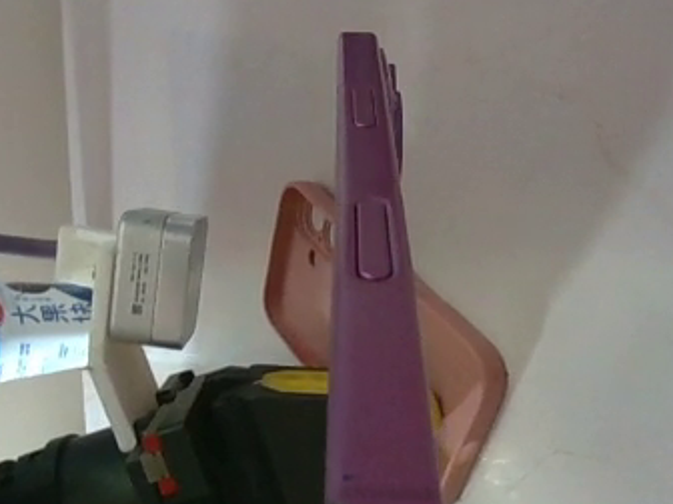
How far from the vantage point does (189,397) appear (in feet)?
0.85

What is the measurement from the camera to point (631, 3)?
0.21 metres

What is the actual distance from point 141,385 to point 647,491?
0.17 m

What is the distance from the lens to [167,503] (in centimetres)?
23.2

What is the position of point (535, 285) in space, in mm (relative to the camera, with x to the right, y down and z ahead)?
(62, 10, 244)

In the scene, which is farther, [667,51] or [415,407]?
[667,51]

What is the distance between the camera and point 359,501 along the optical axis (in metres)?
0.06

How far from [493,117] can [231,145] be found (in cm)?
20.3

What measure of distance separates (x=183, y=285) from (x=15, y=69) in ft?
2.00

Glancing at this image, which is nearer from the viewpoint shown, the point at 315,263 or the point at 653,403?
the point at 653,403

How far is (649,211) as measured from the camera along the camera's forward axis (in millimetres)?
210

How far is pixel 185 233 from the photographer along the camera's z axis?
254 millimetres

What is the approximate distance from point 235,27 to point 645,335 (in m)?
0.29

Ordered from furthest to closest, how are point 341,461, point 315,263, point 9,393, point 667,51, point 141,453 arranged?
point 9,393 > point 315,263 > point 141,453 > point 667,51 > point 341,461

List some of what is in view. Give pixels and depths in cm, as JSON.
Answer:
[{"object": "phone", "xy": [385, 463], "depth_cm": 6.5}]

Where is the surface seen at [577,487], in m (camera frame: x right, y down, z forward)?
(0.073, 0.071, 0.229)

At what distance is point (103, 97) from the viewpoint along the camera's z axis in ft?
2.08

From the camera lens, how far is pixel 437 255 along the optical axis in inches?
11.28
